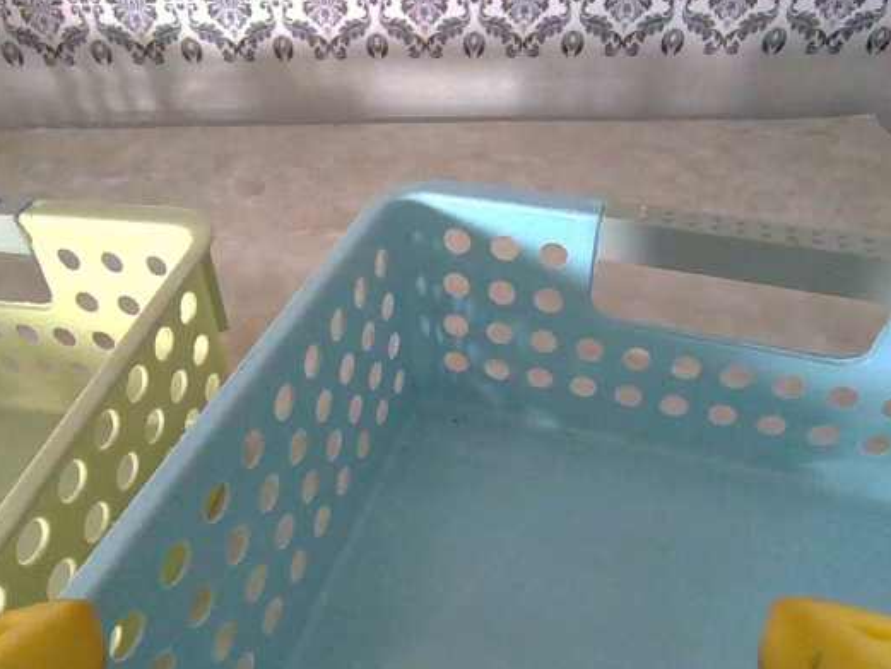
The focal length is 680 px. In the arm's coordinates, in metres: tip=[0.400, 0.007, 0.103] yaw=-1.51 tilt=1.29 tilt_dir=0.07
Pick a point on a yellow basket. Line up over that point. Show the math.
Yellow basket: at (31, 414)
Spot straight below the gripper: below the picture
Offset right in the picture: about -0.153 m
Offset up in the picture: about 0.132 m
Picture right, in the arm's axes = (cos(yaw), sin(yaw)) = (cos(-1.51), sin(-1.51)) = (0.061, -0.998)
Picture up, in the arm's axes = (-sin(yaw), cos(yaw)) = (0.998, 0.061)
Move = offset right * picture right + offset up * picture up = -0.153 * (0.061, -0.998) + 0.132 * (0.998, 0.061) = (0.122, 0.161) m
Target = tip + move = (0.400, 0.007) + (0.122, 0.161) = (0.522, 0.168) m
Distance to move = sqrt(0.122^2 + 0.161^2) = 0.202 m
Lined up before the move (within 0.02 m)? 0.202 >= 0.02, so no
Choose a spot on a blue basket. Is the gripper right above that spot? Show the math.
Blue basket: at (481, 531)
Spot straight below the gripper: below the picture
Offset right in the picture: about 0.012 m
Offset up in the picture: about 0.076 m
Picture right, in the arm's axes = (cos(yaw), sin(yaw)) = (cos(-1.51), sin(-1.51)) = (0.061, -0.998)
Picture up, in the arm's axes = (-sin(yaw), cos(yaw)) = (0.998, 0.061)
Move = offset right * picture right + offset up * picture up = 0.012 * (0.061, -0.998) + 0.076 * (0.998, 0.061) = (0.077, -0.007) m
Target = tip + move = (0.400, 0.007) + (0.077, -0.007) = (0.477, 0.000) m
Distance to move = sqrt(0.077^2 + (-0.007)^2) = 0.077 m
Lined up (within 0.02 m)? 0.077 >= 0.02, so no
